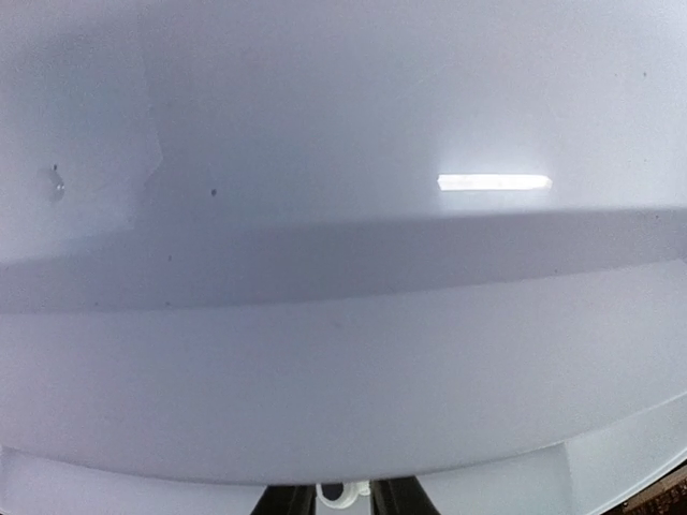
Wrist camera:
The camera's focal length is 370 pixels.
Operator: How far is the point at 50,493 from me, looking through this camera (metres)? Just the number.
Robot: 0.103
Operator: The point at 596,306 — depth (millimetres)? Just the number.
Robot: 63
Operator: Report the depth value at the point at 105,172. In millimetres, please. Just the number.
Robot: 44
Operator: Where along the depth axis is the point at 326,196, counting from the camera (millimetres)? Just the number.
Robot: 48
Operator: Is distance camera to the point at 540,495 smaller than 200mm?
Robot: Yes
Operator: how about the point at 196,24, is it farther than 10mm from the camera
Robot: Yes
